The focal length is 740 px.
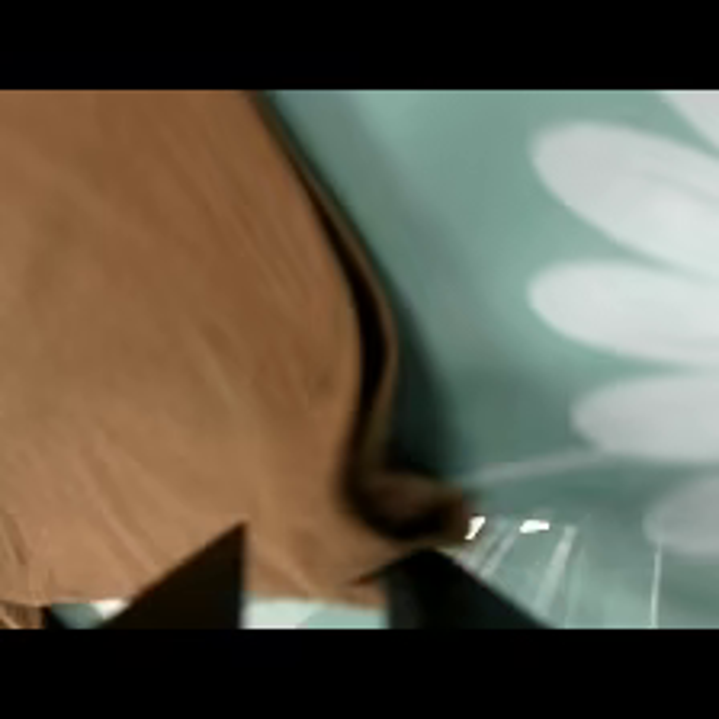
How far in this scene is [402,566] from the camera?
0.577 feet

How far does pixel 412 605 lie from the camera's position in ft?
0.547

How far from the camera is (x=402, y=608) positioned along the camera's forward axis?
177mm

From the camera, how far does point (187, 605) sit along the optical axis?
140 mm

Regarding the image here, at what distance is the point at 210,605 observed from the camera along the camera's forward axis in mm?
145
